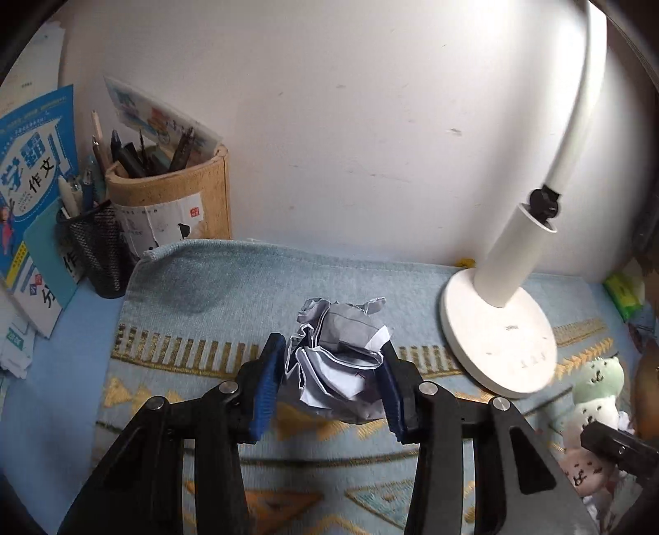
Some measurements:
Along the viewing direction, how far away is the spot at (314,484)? approximately 4.3 inches
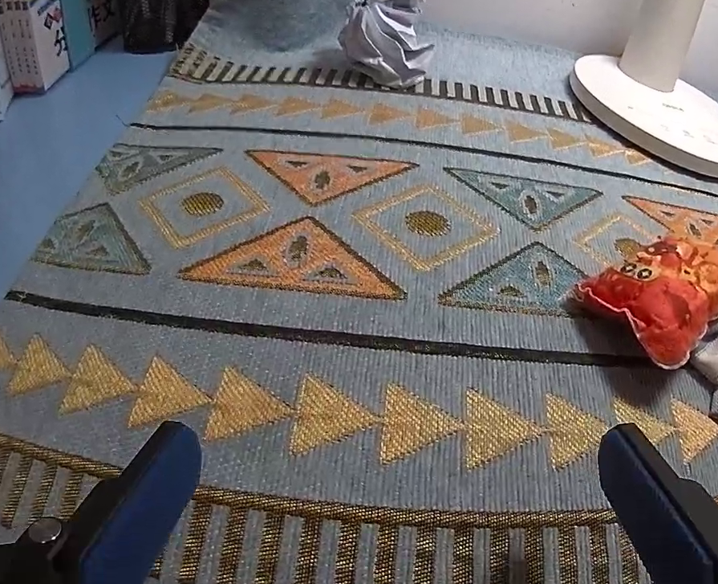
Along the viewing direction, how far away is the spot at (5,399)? approximately 5.3 inches
